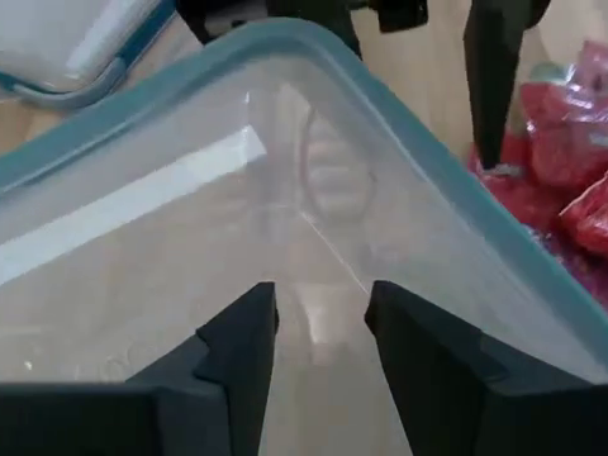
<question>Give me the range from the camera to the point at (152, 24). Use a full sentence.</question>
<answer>The camera's distance to the point at (152, 24) comes out to 19.9cm.</answer>
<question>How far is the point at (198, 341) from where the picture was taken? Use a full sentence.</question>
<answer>The distance from the camera to the point at (198, 341) is 7.0cm.</answer>
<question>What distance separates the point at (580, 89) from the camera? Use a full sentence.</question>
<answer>Along the camera's viewing axis, the point at (580, 89) is 19.7cm out.</answer>
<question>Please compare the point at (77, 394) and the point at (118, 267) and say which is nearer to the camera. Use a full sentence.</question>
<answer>Checking the point at (77, 394) against the point at (118, 267), the one with less depth is the point at (77, 394).</answer>
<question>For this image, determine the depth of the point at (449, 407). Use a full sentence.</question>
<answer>From the viewpoint of this photo, the point at (449, 407) is 6.8cm away.</answer>
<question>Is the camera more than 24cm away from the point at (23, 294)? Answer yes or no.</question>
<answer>No</answer>
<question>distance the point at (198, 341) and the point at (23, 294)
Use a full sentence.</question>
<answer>The distance from the point at (198, 341) to the point at (23, 294) is 13.7cm.</answer>
